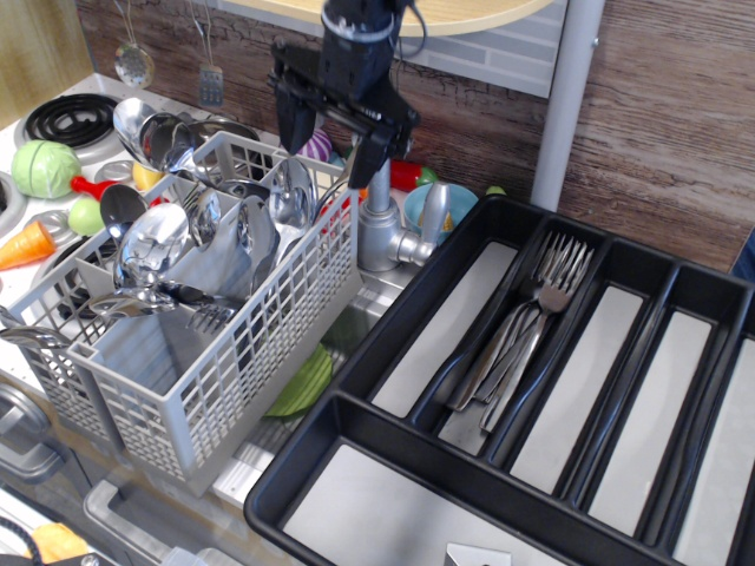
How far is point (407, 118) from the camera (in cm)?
42.0
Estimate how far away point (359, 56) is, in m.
0.394
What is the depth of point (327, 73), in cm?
41.5
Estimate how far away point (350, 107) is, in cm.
44.1
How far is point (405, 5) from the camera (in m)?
0.375
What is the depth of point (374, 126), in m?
0.436
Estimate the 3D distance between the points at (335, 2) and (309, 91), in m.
0.073
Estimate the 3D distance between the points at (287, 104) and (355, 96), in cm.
5.2
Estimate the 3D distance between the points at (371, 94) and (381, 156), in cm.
3.7
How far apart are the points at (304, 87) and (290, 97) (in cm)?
1.1
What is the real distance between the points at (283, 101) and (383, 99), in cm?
6.6
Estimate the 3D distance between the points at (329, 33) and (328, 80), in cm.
3.9
